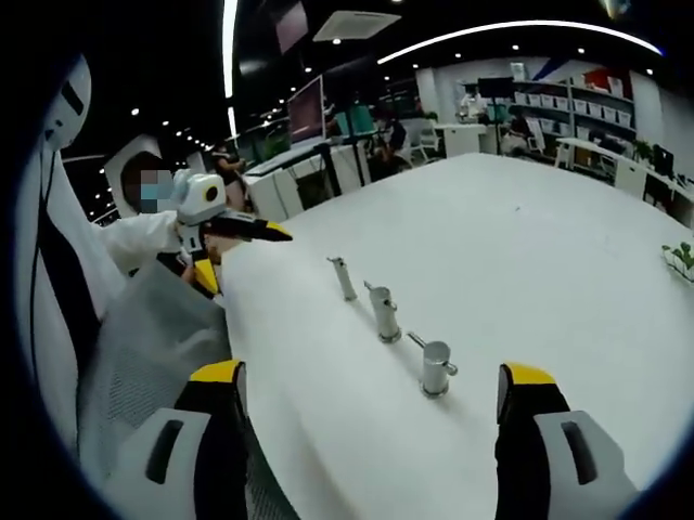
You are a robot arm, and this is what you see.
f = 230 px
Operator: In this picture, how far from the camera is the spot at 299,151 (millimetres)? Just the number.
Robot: 691
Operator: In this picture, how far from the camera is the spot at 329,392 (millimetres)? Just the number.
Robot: 200
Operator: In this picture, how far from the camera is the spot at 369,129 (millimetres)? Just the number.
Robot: 1739
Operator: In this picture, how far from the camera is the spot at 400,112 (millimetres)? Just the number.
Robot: 4591
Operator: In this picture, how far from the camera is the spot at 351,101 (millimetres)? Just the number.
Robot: 1625
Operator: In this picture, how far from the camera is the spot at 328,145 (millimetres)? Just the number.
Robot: 672
